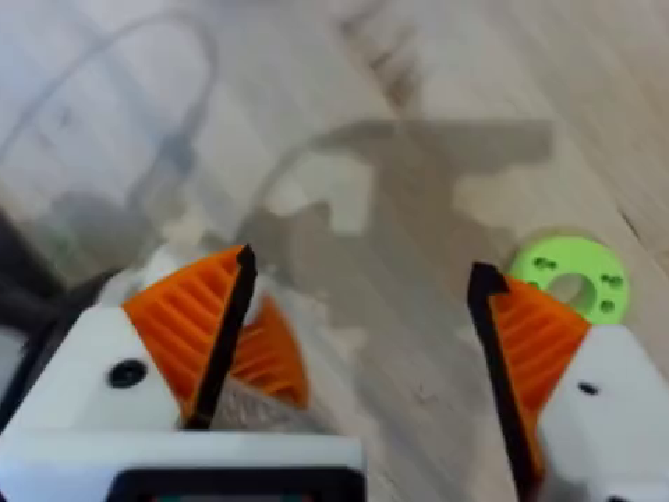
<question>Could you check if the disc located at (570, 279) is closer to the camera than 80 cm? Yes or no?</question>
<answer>Yes</answer>
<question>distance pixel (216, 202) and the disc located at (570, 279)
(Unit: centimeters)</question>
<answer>Approximately 27.6 cm.</answer>
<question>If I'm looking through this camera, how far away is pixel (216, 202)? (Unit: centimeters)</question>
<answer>Roughly 39.3 cm.</answer>
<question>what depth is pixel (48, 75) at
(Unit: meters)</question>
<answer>Around 0.383 m.</answer>
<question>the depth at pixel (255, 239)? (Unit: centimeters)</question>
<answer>About 39.7 cm from the camera.</answer>
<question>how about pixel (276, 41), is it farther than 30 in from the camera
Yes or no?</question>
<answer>No</answer>
